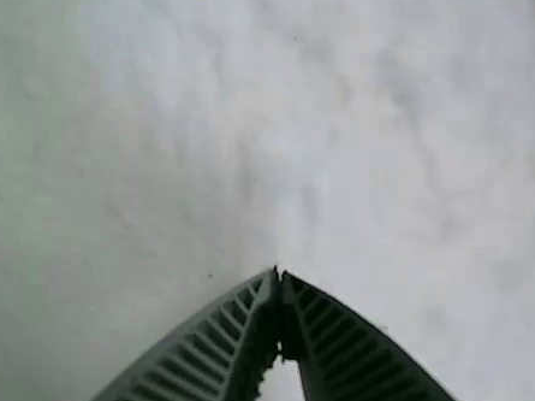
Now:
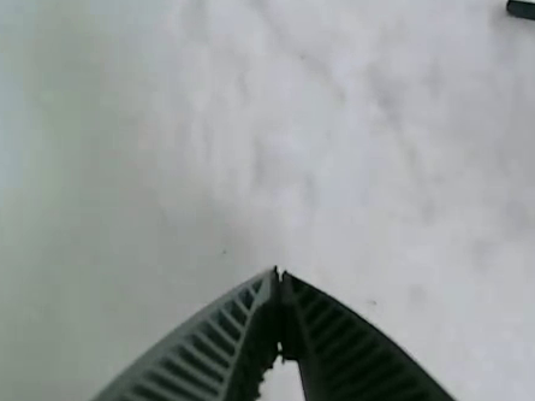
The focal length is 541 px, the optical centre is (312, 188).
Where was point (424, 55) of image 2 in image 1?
[449, 40]
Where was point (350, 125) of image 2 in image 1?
[356, 125]
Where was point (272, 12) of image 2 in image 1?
out of view
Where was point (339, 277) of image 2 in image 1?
[345, 298]
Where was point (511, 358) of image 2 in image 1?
[533, 380]
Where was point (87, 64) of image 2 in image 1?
[16, 39]
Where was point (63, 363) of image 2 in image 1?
[33, 387]
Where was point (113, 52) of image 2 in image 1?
[49, 24]
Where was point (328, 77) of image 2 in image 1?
[329, 65]
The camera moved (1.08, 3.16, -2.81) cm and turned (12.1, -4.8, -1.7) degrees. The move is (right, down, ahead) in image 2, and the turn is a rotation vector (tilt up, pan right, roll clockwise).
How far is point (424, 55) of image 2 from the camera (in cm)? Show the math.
Match in image 1: (449, 40)
Lens distortion: small
Corrected for the turn = (449, 40) rotated by (-12.1, 4.8, 1.7) degrees = (496, 160)
Parallax in y = 160 − 55 = 105 px
Pixels from centre = 160 − 188 = -28 px
Depth = (focal length × move down − pixels from centre × move ahead) / parallax = (541 × 3.16 − (-28) × (-2.81)) / 105 = (1709.56 − 78.68) / 105 = 1630.88 / 105 = 15.5 cm
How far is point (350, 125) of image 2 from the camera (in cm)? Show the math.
Match in image 1: (356, 125)
Lens distortion: small
Corrected for the turn = (356, 125) rotated by (-12.1, 4.8, 1.7) degrees = (402, 242)
Parallax in y = 242 − 125 = 117 px
Pixels from centre = 242 − 188 = 54 px
Depth = (focal length × move down − pixels from centre × move ahead) / parallax = (541 × 3.16 − 54 × (-2.81)) / 117 = (1709.56 − (-151.74)) / 117 = 1861.3 / 117 = 15.9 cm
